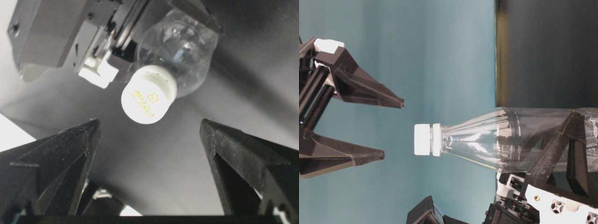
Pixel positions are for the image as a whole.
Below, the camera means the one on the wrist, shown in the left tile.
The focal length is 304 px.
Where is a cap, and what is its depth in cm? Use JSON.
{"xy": [148, 95], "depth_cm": 19.4}
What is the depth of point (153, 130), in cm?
42.7
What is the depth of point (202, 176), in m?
0.439
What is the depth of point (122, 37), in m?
0.286
